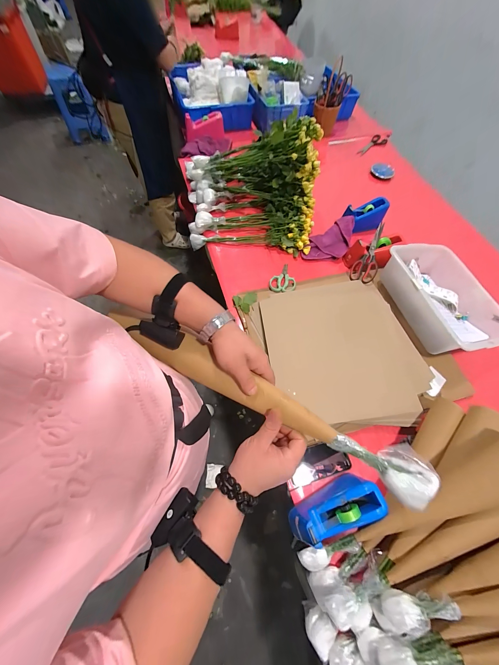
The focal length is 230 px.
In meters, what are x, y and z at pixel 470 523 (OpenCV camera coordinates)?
(0.443, 0.382, 0.471)

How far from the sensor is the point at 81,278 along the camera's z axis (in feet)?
0.980

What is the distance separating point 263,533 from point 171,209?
215.9cm

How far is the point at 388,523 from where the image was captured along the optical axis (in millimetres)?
498

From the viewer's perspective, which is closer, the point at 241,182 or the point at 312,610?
the point at 312,610

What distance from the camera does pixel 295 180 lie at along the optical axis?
3.080ft

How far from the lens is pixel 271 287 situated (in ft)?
2.837

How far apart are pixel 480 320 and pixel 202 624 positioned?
1.076 meters

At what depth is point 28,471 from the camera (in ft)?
0.559

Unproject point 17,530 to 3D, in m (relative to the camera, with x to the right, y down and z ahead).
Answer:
(-0.147, 0.126, 0.149)

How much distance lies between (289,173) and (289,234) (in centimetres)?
23.6

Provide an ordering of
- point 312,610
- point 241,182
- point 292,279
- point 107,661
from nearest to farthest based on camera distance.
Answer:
point 107,661 < point 312,610 < point 292,279 < point 241,182

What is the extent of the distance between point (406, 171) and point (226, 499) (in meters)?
1.611

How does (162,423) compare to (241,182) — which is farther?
(241,182)

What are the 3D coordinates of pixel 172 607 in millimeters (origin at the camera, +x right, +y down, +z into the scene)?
(-86, 306, 262)

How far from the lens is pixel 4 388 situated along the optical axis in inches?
7.00

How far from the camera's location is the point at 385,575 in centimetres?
48.5

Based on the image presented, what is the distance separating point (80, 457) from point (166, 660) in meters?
0.242

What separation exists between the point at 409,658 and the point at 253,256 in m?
1.066

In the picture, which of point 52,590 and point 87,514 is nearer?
point 52,590

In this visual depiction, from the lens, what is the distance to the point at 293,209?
3.166ft

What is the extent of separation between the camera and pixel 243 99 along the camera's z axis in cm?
134.0

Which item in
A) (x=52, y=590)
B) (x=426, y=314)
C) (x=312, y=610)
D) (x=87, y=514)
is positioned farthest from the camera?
(x=426, y=314)
